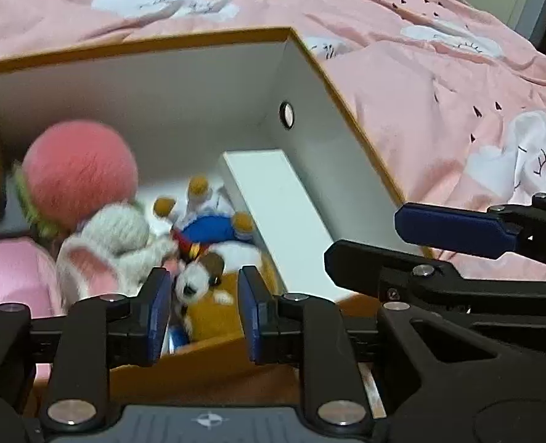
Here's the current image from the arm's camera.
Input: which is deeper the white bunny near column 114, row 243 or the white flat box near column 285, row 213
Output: The white flat box.
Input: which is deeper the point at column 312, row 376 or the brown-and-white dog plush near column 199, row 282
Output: The brown-and-white dog plush near column 199, row 282.
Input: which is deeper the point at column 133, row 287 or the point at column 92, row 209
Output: The point at column 92, row 209.
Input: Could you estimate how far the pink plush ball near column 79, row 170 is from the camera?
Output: Its depth is about 27.8 centimeters.
